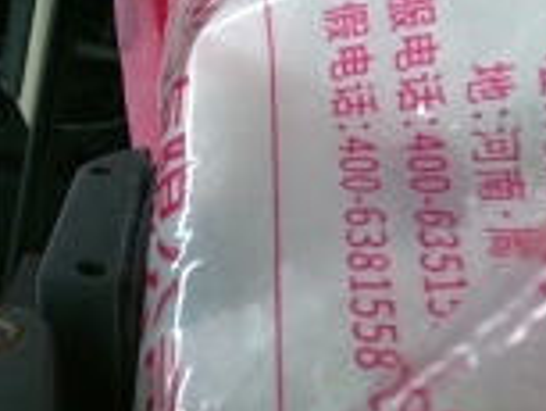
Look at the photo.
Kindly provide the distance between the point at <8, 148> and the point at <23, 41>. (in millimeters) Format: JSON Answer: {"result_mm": 347}
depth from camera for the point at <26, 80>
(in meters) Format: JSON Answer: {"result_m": 1.327}
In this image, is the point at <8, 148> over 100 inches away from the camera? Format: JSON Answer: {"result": false}
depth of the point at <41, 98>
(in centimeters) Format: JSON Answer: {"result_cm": 111.7}
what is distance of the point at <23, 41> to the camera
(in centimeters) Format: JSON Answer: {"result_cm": 139.5}
